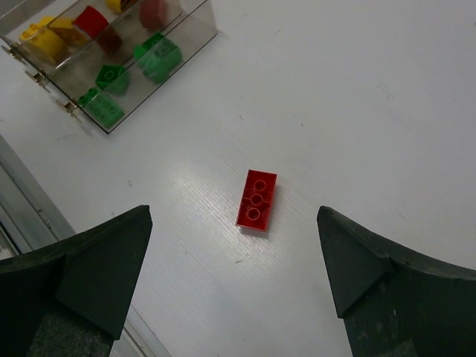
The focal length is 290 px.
Should the hand be moved left or right to match up with the green lego at column 108, row 74? Return JSON.
Answer: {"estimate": "left"}
Measure the gap from the fingertips to the red lego at column 258, row 193. (in centimetres) Return JSON.
Answer: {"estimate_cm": 16.3}
From this vantage point, how far off is the green lego at column 108, row 74? (in centimetres) Return JSON.
Answer: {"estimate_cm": 40.0}
